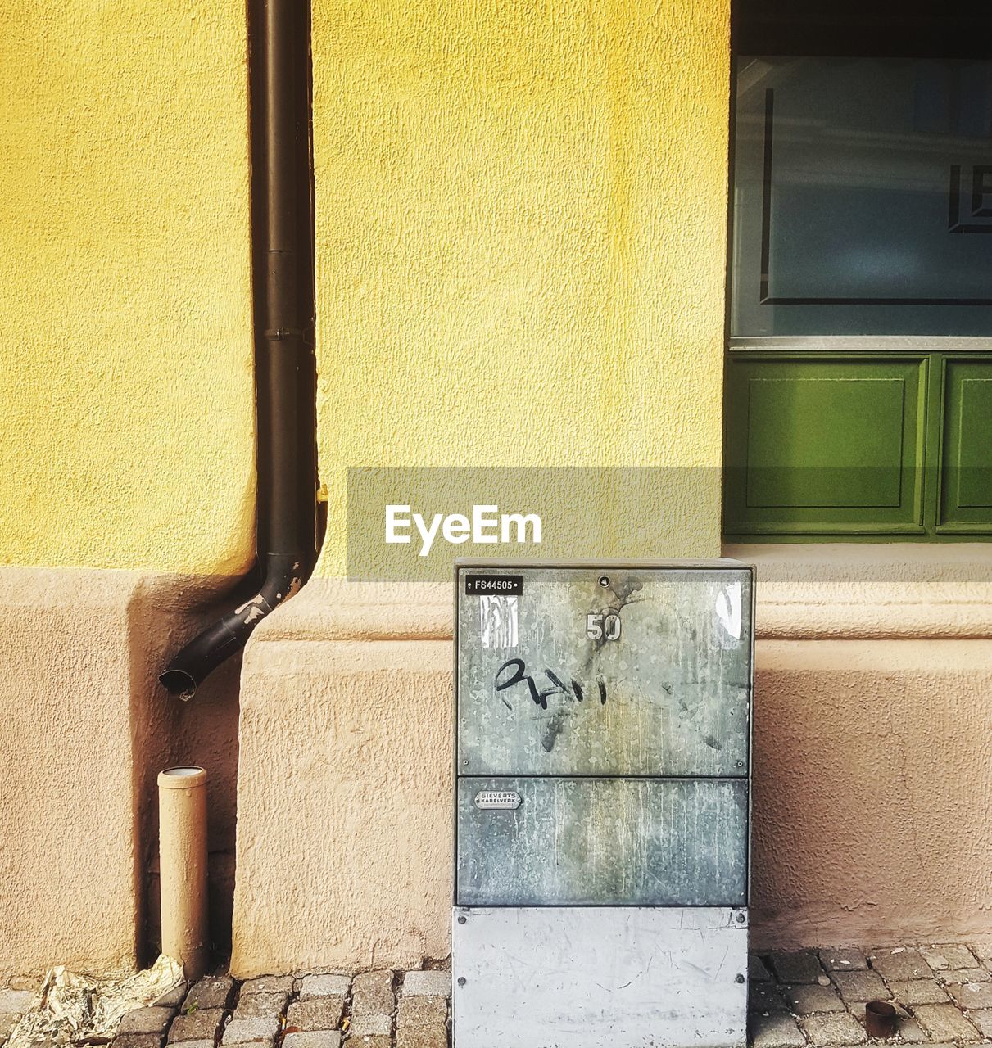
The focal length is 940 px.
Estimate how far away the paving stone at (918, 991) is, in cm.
309.6
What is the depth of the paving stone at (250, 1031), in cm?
292.4
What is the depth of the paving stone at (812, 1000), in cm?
306.4
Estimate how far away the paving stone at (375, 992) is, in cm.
311.3
